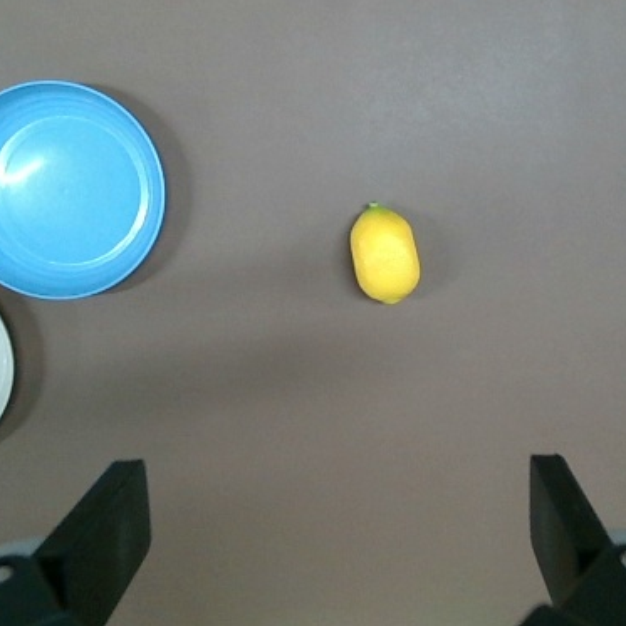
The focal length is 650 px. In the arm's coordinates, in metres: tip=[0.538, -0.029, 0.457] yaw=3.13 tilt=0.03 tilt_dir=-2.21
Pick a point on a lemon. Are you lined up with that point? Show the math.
Lemon: at (381, 235)
Spot straight below the gripper: (358, 254)
Gap right in the image ≈ 0.020 m
Gap up in the image ≈ 0.016 m
Image right, in the arm's axes = (cos(yaw), sin(yaw)) = (cos(3.13), sin(3.13)) = (-1.000, 0.012)
Image up, in the arm's axes = (-sin(yaw), cos(yaw)) = (-0.012, -1.000)
Move = gap right · image right + gap up · image up = 0.020 · (-1.000, 0.012) + 0.016 · (-0.012, -1.000) = (-0.020, -0.016) m
Goal = tip + move = (0.538, -0.029) + (-0.020, -0.016) = (0.518, -0.045) m
Distance to move = √((-0.020)² + (-0.016)²) = 0.026 m
Lined up (within 0.02 m)? 0.026 ≥ 0.02, so no
